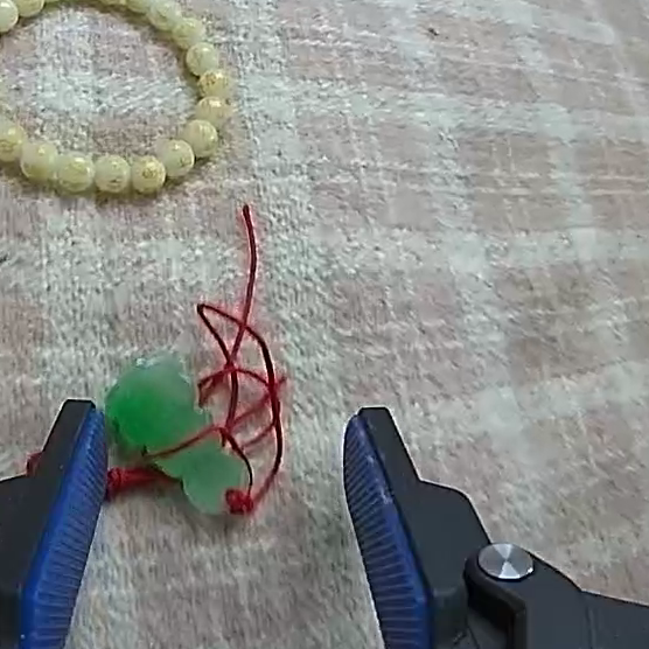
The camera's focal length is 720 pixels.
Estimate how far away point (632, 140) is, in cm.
20.4
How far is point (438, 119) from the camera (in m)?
0.178
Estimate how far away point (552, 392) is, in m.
0.155
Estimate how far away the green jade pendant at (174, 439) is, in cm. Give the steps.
Actual size ~ 3.1 cm
Opposite edges: (129, 365), (221, 514)
Size in the image = sqrt((221 - 129)**2 + (514 - 365)**2) = 175 px
Depth = focal length * actual size / size in the image = 720 * 3.1 / 175 = 12.8 cm
